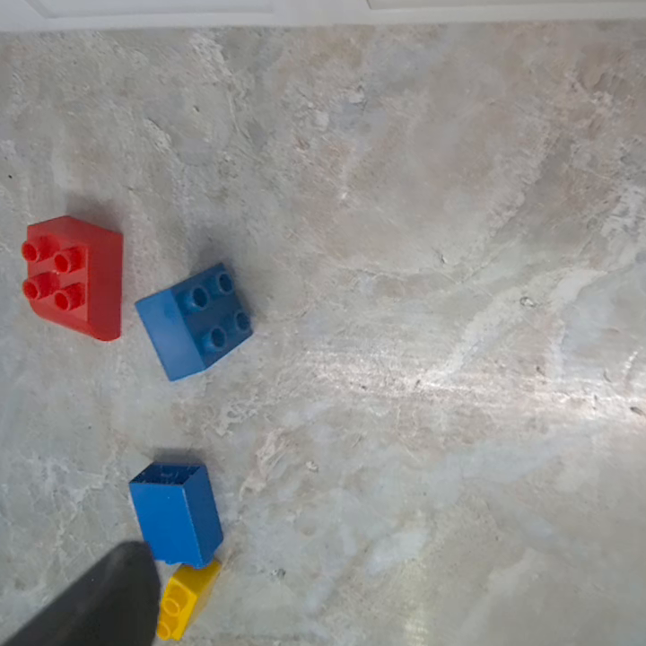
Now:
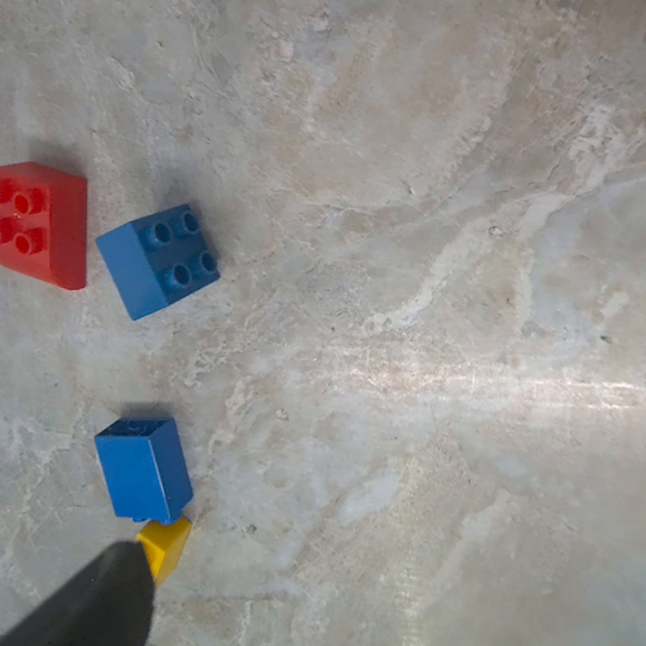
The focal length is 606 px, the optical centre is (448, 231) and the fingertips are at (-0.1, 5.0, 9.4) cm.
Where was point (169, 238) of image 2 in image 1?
[206, 302]
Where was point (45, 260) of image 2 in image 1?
[82, 314]
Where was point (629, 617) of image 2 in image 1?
out of view
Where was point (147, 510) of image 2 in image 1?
[180, 554]
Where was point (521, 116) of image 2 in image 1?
[555, 193]
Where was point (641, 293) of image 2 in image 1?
out of view
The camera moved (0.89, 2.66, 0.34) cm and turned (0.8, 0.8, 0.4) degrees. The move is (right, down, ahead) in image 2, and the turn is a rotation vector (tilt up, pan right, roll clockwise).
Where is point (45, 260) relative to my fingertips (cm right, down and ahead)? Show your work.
Same point in image 1: (82, 314)
Lens distortion: small
With the camera's turn undone = (82, 314) rotated by (-0.8, -0.8, -0.4) degrees = (70, 326)
Disparity in y = 326 - 260 = 66 px
Pixels from centre = 326 - 231 = 95 px
Depth = (focal length · move down - pixels from centre · move ahead) / disparity = (606 · 2.66 - 95 · 0.34) / 66 = (1611.96 - 32.3) / 66 = 1579.66 / 66 = 23.9 cm
Right of the camera = (x - centre x) · depth / focal length = (45 - 448) · 23.9 / 606 = -15.9 cm
Down from the camera = (y - centre y) · depth / focal length = (260 - 231) · 23.9 / 606 = 1.1 cm
Offset = (right, down, depth) - fingertips = (-15.9, 1.1, 23.9) - (-0.1, 5.0, 9.4) = (-15.8, -3.9, 14.5) cm
Would closing now pinch that exact spot? no
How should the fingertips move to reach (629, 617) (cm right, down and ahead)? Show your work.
Same point in image 1: out of view, so can't triangulate
Depth by eye ≈ 23.3 cm
Right of the camera ≈ 7.0 cm
Down from the camera ≈ 14.0 cm
Offset = (right, down, depth) - fingertips = (7.0, 14.0, 23.3) - (-0.1, 5.0, 9.4) = (7.1, 9.0, 13.9) cm
Would closing now pinch that exact spot? no
